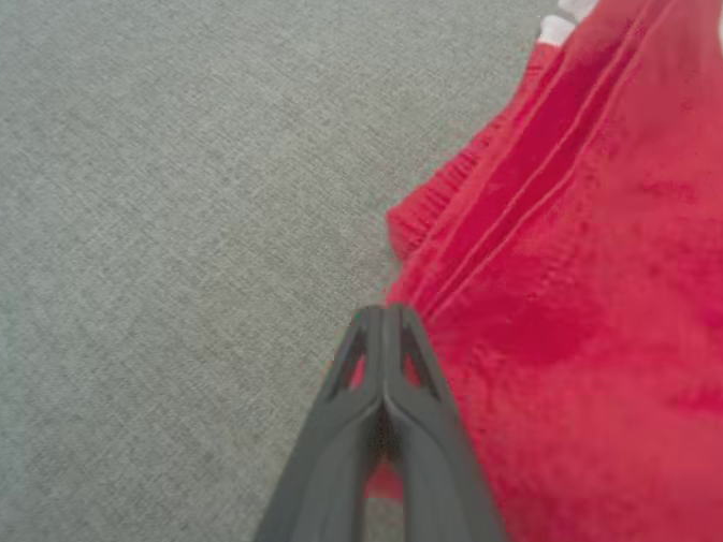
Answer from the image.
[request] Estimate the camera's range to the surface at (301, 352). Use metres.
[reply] The surface at (301, 352) lies at roughly 0.149 metres from the camera.
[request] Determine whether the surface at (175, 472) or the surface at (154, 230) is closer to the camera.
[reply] Checking the surface at (175, 472) against the surface at (154, 230), the one with less depth is the surface at (175, 472).
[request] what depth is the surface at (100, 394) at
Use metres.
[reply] The distance from the camera to the surface at (100, 394) comes out to 0.151 metres.
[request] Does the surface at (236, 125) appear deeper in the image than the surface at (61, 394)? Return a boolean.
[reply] True
